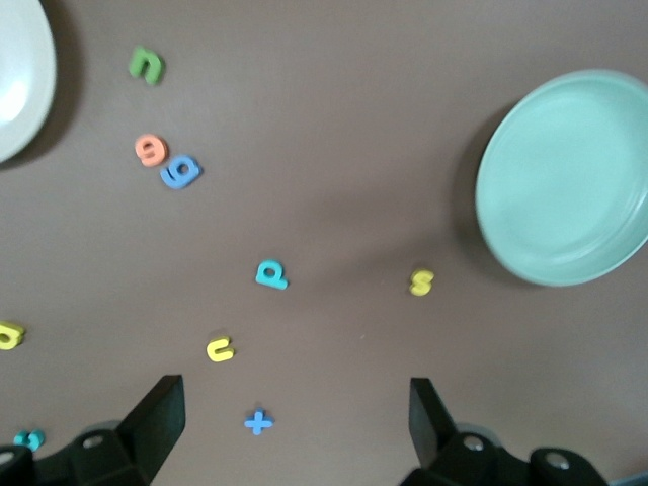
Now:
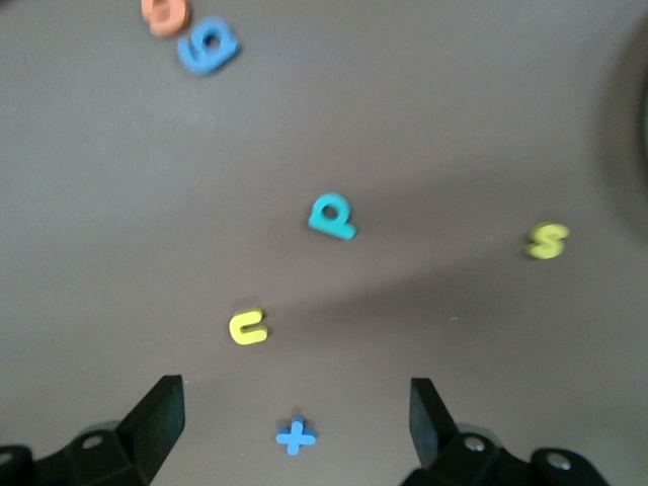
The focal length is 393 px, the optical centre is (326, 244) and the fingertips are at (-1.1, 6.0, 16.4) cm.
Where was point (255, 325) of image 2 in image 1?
[225, 348]
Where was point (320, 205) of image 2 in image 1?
[262, 268]
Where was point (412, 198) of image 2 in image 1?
[325, 260]
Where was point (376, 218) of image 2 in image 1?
[301, 274]
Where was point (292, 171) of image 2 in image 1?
[242, 247]
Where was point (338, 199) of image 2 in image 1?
[274, 264]
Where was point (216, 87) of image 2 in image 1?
[187, 196]
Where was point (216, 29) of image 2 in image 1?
[185, 160]
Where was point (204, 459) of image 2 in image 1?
[193, 441]
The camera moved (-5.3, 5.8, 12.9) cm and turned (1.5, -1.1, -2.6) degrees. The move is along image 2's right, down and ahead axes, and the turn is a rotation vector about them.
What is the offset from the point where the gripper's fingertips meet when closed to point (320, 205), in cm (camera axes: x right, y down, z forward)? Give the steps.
Same point in image 1: (262, 268)
Lens distortion: small
Corrected for the turn = (262, 268) rotated by (-1.5, 1.1, 2.6) degrees = (268, 275)
Disparity in y = 275 - 205 = 70 px
Pixels from centre = 275 - 244 = 31 px
Depth = (focal length · move down - pixels from centre · move ahead) / disparity = (393 · 5.8 - 31 · 12.9) / 70 = (2279.4 - 399.9) / 70 = 1879.5 / 70 = 26.9 cm
Right of the camera = (x - centre x) · depth / focal length = (320 - 326) · 26.9 / 393 = -0.4 cm
Down from the camera = (y - centre y) · depth / focal length = (205 - 244) · 26.9 / 393 = -2.7 cm
From the fingertips = (right, down, depth) - fingertips = (-0.4, -2.7, 26.9) - (-1.1, 6.0, 16.4) = (0.7, -8.7, 10.5) cm
Between the fingers? no
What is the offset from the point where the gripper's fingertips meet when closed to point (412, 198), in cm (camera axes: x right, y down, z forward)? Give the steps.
Same point in image 1: (325, 260)
Lens distortion: small
Corrected for the turn = (325, 260) rotated by (-1.5, 1.1, 2.6) degrees = (332, 270)
Disparity in x = 332 - 412 = -80 px
Pixels from centre = 332 - 326 = 6 px
Depth = (focal length · move right - pixels from centre · move ahead) / disparity = (393 · (-5.3) - 6 · 12.9) / (-80) = (-2082.9 - 77.4) / (-80) = -2160.3 / (-80) = 27.0 cm
Right of the camera = (x - centre x) · depth / focal length = (412 - 326) · 27.0 / 393 = 5.9 cm
Down from the camera = (y - centre y) · depth / focal length = (198 - 244) · 27.0 / 393 = -3.2 cm
From the fingertips = (right, down, depth) - fingertips = (5.9, -3.2, 27.0) - (-1.1, 6.0, 16.4) = (7.0, -9.2, 10.6) cm
Between the fingers? no
